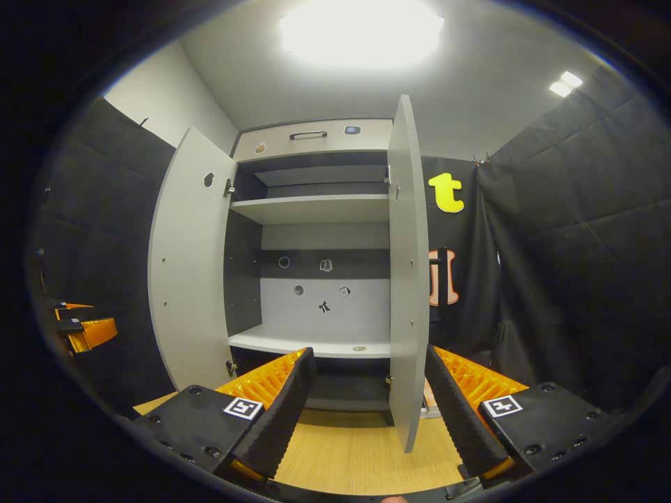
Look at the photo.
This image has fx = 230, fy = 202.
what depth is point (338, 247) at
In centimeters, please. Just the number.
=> 90.8
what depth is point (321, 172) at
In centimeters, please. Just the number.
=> 79.9
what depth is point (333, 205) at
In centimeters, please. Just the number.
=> 68.5
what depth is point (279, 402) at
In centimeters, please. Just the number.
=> 8.2
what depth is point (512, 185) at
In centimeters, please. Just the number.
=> 85.5
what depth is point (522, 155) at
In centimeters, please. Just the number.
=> 76.1
